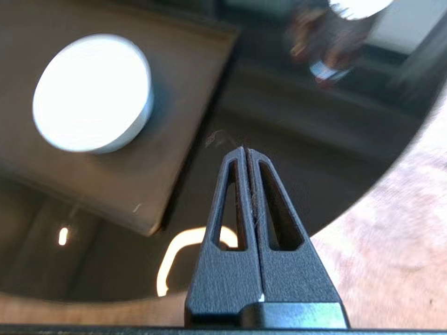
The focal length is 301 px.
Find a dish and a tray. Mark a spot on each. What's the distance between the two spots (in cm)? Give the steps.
Dish: pixel (93, 93), depth ≈ 34.5 cm
Tray: pixel (184, 93), depth ≈ 35.0 cm
Offset in the image plane ≈ 10.5 cm
Depth offset = 35.0 - 34.5 = 0.5 cm
Total distance = √(offset in the image plane² + depth offset²) = √(10.5² + 0.5²) = 10.5 cm
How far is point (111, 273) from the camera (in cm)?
31.1
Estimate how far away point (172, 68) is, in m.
0.360
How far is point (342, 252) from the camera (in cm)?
69.4
